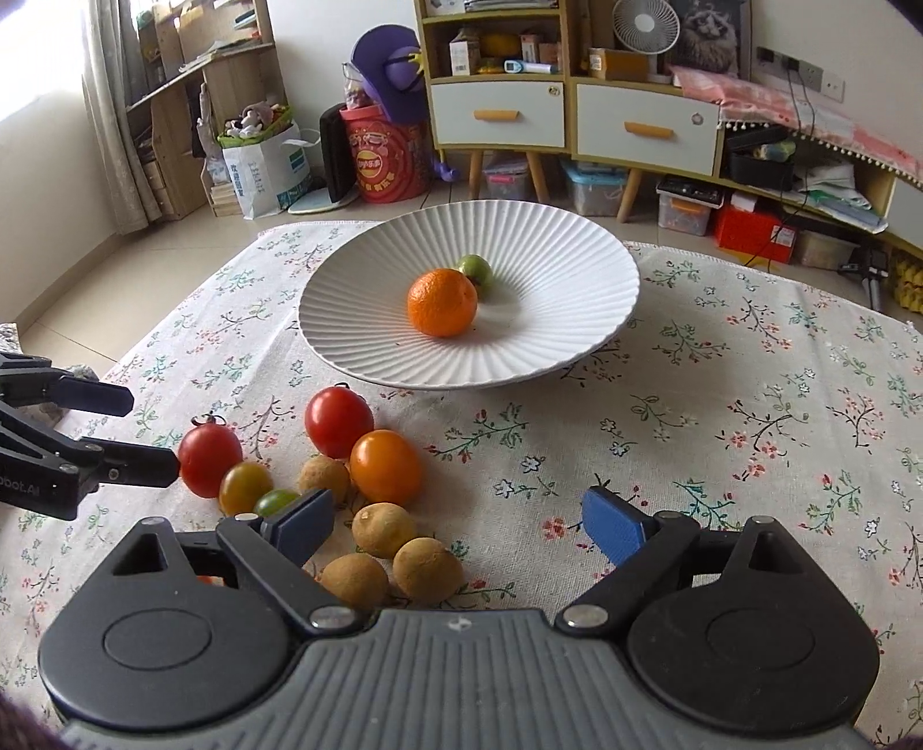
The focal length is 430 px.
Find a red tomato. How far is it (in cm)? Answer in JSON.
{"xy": [338, 415], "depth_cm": 19.6}
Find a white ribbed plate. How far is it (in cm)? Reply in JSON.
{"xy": [565, 285], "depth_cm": 25.8}
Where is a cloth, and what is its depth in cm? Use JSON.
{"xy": [745, 392], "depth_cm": 21.3}
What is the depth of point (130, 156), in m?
1.352
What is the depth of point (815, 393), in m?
0.203
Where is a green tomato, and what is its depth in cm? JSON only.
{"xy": [479, 272], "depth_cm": 27.2}
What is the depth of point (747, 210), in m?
0.836
